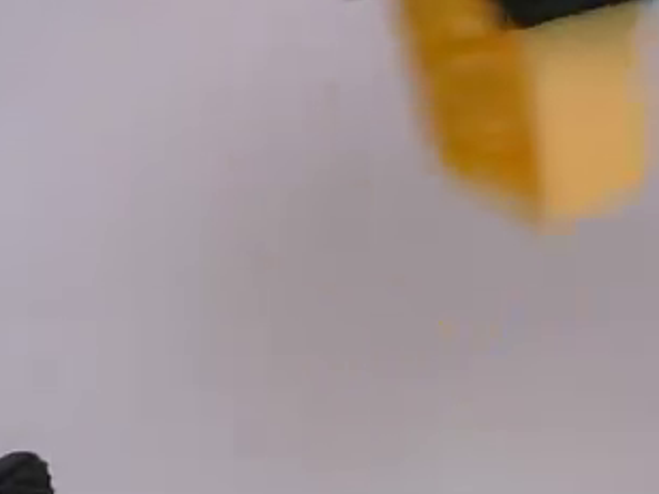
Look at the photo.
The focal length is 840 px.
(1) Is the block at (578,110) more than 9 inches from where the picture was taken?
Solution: No
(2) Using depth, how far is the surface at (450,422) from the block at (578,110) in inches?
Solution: 8.0
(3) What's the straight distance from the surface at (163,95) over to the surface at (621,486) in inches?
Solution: 9.2
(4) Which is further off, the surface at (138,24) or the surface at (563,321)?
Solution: surface at (138,24)
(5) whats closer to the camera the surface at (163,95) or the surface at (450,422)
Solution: surface at (450,422)
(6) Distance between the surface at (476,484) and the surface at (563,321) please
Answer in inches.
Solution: 3.0
